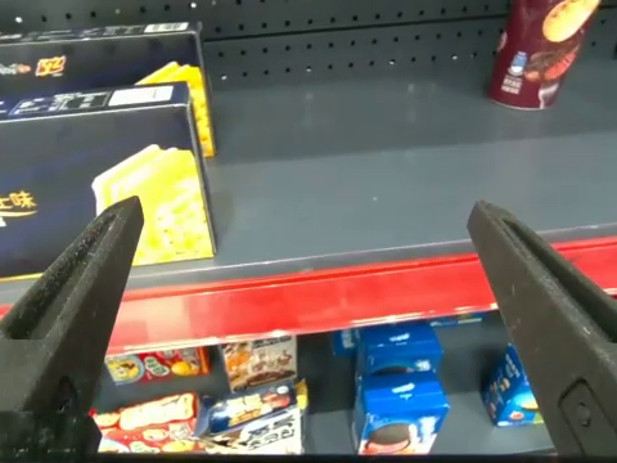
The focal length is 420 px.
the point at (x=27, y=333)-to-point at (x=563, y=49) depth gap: 34.3 cm
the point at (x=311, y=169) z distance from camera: 36.1 cm
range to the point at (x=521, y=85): 44.1 cm
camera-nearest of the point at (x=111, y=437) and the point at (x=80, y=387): The point at (x=80, y=387)
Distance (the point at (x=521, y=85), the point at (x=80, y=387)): 47.7 cm
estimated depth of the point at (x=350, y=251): 28.9 cm
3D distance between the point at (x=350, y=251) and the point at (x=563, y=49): 30.8 cm
